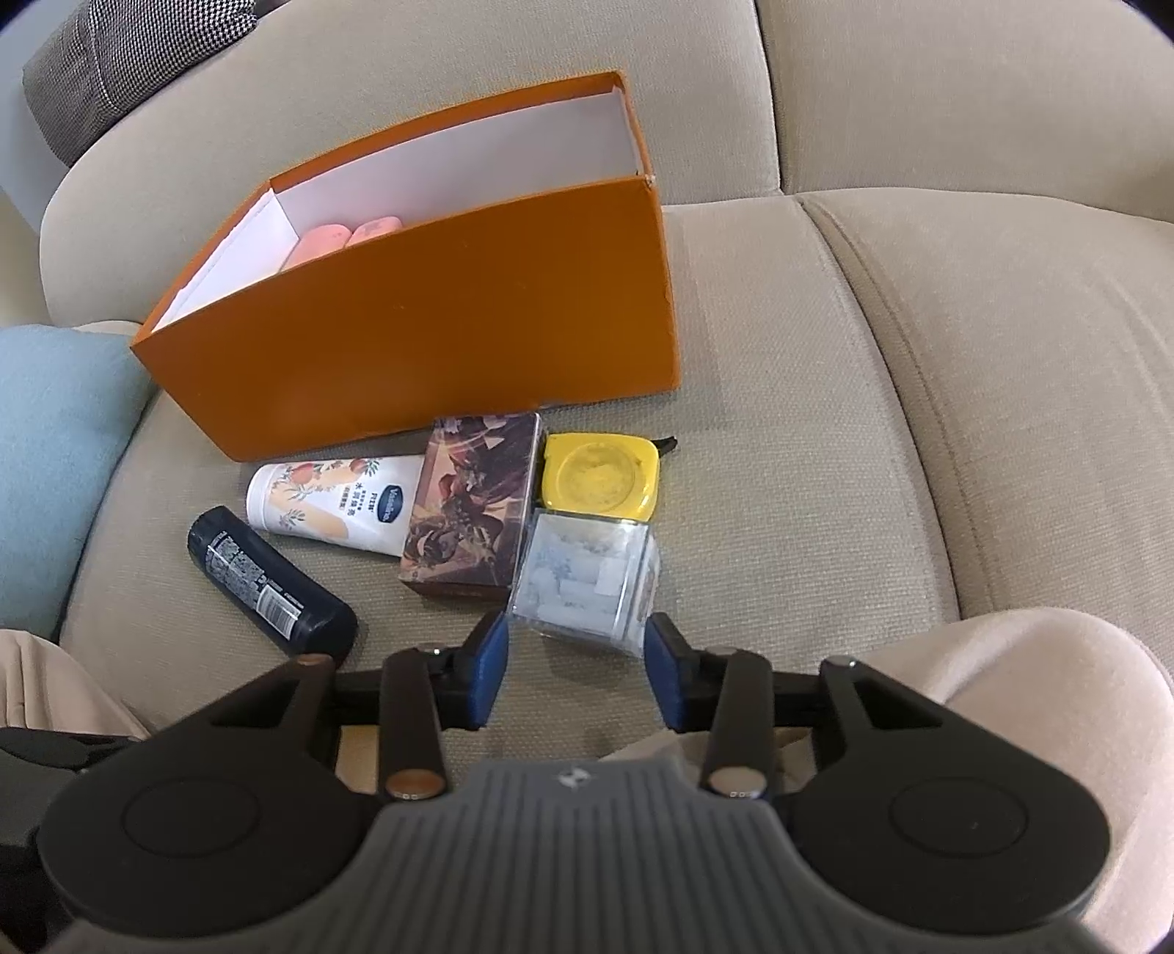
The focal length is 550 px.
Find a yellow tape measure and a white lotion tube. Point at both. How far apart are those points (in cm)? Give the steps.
Yellow tape measure: at (599, 473), depth ≈ 24.3 cm
White lotion tube: at (330, 500), depth ≈ 26.5 cm
Gap across the image ≈ 13.9 cm
Depth gap = 26.5 − 24.3 = 2.2 cm
Distance = √(gap across the image² + depth gap²) = √(13.9² + 2.2²) = 14.1 cm
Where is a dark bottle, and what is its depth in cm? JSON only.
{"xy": [268, 579], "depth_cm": 24.2}
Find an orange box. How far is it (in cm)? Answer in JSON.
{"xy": [439, 330], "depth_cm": 22.9}
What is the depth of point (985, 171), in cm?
34.3
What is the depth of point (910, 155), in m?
0.354
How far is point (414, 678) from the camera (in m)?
0.086
